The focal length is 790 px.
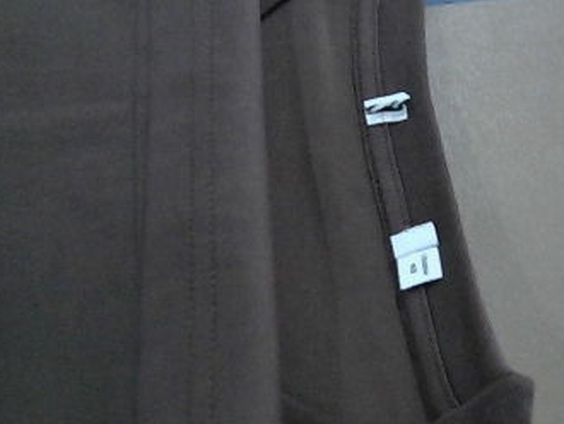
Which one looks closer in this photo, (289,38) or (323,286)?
(323,286)

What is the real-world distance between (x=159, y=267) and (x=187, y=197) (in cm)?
2.2

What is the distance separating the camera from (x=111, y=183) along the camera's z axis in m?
0.239

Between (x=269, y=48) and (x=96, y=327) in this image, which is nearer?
(x=96, y=327)

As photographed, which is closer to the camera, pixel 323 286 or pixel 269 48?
pixel 323 286

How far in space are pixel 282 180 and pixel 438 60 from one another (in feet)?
0.233

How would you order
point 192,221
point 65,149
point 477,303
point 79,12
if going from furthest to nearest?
point 79,12 → point 65,149 → point 192,221 → point 477,303

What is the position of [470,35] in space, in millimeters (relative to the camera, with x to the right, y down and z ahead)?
(64, -60, 266)

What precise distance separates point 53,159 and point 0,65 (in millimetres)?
42

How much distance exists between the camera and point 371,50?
247 millimetres

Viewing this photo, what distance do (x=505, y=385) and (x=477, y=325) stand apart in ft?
0.059

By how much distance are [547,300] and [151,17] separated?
0.501ft

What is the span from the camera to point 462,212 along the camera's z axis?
23.6 centimetres

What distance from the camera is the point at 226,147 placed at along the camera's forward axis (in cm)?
23.3

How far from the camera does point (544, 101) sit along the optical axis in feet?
0.830

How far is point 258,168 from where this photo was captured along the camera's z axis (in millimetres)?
229

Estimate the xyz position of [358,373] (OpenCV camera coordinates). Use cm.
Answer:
(2.0, 4.3, 20.5)

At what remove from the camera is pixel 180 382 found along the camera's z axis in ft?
0.664

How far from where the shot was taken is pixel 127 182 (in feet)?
0.780

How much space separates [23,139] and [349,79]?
0.331 ft

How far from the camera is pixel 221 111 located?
0.239 meters

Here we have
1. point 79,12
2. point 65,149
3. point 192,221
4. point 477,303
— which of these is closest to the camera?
point 477,303

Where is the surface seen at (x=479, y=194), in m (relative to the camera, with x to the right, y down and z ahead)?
(0.060, -0.006, 0.238)
